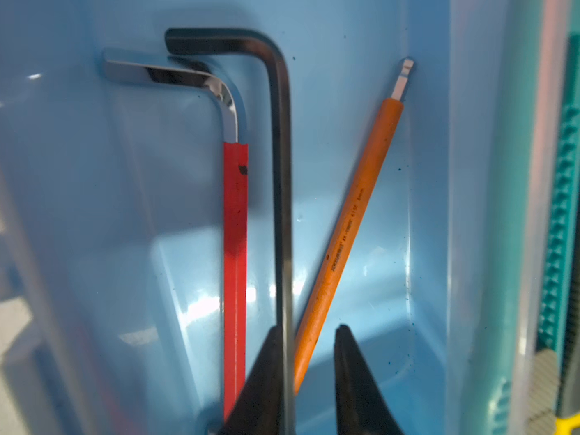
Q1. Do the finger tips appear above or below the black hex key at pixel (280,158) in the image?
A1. below

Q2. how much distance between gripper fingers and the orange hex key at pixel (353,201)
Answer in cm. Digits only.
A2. 7.4

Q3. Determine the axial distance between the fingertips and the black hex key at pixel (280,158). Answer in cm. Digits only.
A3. 5.9

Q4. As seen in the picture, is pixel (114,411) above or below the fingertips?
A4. below

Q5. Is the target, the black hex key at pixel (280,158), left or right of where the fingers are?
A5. left

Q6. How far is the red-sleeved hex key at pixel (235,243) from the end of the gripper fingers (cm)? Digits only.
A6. 5.2

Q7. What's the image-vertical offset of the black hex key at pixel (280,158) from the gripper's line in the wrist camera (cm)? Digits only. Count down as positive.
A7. -4.2

